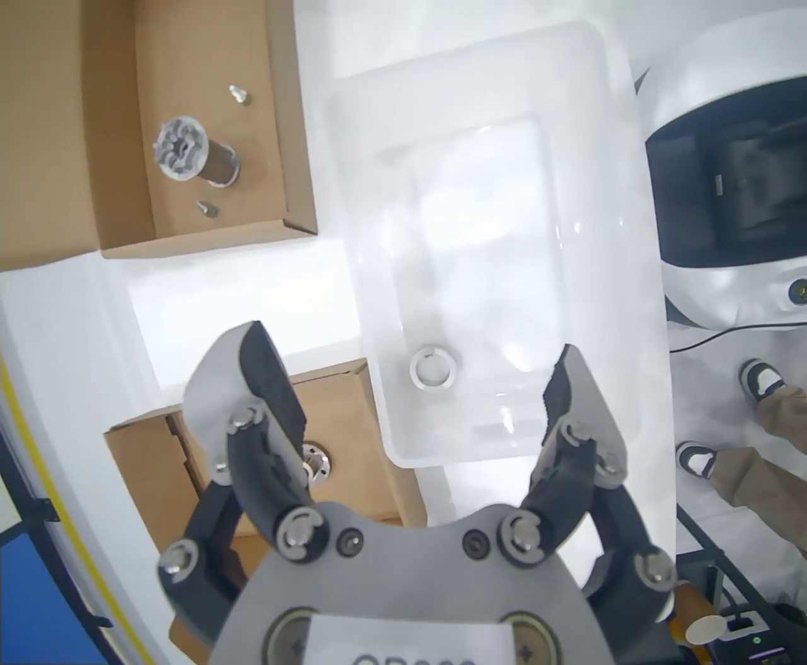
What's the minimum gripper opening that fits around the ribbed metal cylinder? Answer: 5.0 cm
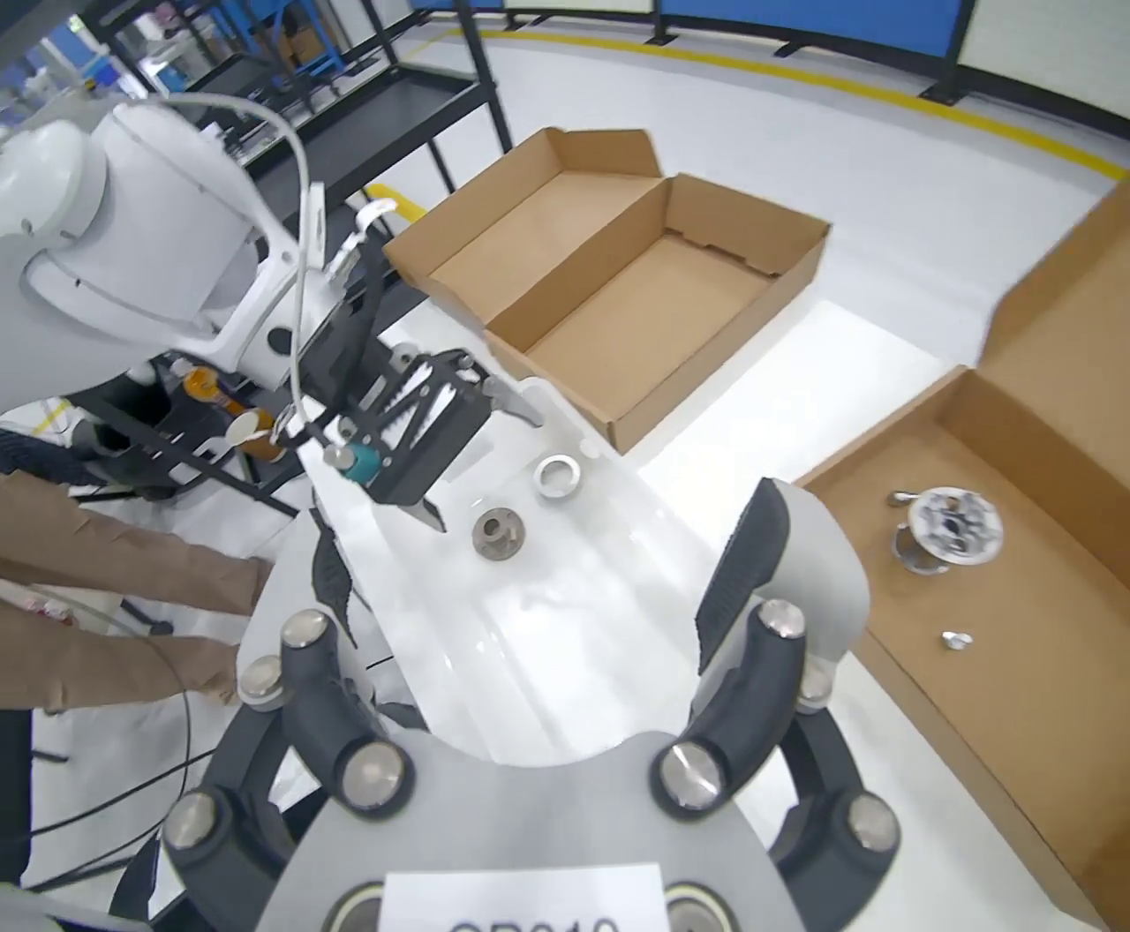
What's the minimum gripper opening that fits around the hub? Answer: 5.4 cm
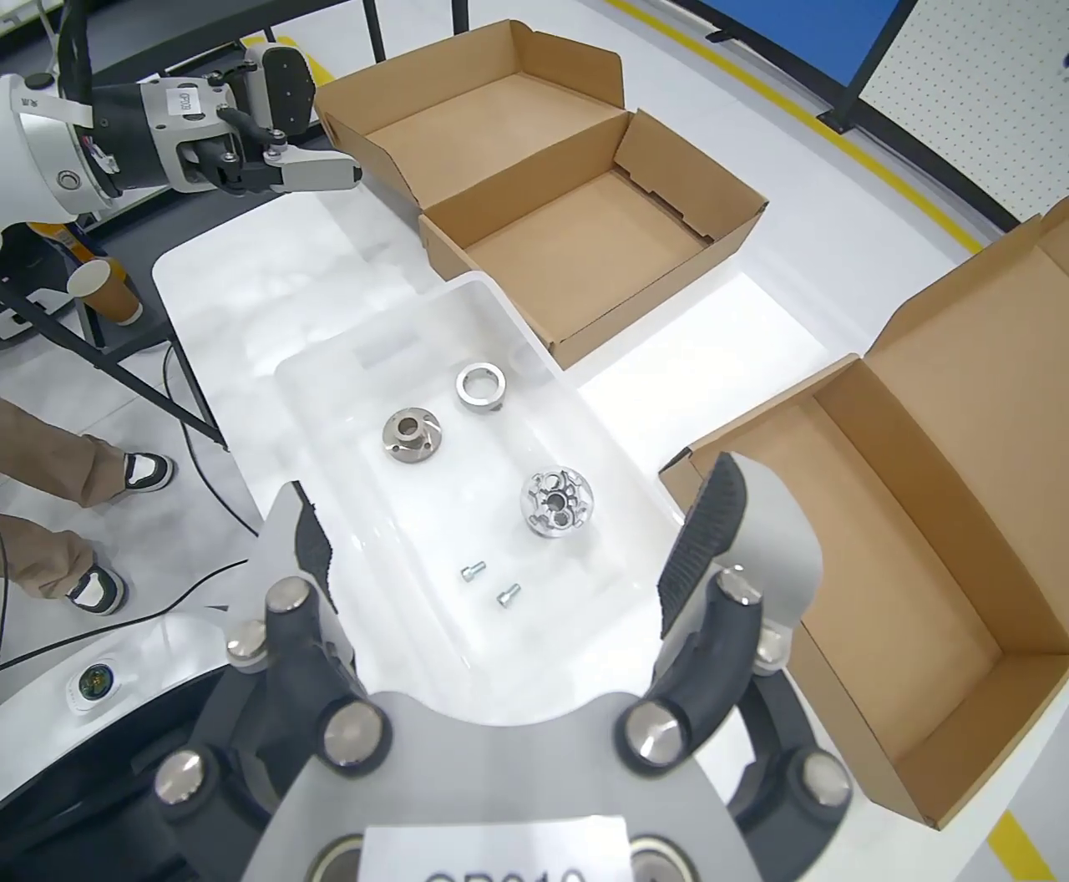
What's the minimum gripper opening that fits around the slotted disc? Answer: 6.1 cm
